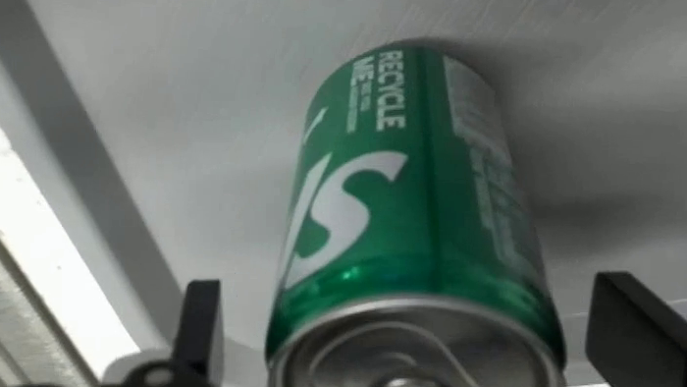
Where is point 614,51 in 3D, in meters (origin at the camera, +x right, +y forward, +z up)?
(0.072, 0.201, 0.038)

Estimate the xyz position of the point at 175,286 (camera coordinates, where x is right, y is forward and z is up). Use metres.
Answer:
(-0.062, 0.257, -0.034)

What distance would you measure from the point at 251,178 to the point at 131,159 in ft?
0.130

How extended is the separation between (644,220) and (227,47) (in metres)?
0.139

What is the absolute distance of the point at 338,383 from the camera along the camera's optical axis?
0.135m

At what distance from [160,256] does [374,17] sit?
0.114 m

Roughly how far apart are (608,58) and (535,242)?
72mm

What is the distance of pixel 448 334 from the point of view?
0.419 ft

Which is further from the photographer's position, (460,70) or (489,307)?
(460,70)

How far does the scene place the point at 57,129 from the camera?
211mm

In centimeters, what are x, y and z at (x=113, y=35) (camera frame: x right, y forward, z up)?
(-6.6, 20.3, 4.5)

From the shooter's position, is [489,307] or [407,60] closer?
[489,307]

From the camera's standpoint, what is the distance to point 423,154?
15.6 centimetres

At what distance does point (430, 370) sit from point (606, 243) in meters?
0.128

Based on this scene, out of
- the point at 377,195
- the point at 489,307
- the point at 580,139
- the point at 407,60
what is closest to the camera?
the point at 489,307

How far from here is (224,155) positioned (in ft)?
0.738

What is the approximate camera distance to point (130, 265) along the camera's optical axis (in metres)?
0.240

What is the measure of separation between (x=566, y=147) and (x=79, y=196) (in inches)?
5.88

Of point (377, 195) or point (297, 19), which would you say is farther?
point (297, 19)

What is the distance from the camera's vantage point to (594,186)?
226 millimetres

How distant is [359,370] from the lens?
0.435 ft

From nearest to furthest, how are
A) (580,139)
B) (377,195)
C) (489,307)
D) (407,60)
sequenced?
(489,307), (377,195), (407,60), (580,139)

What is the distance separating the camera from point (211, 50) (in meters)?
0.205
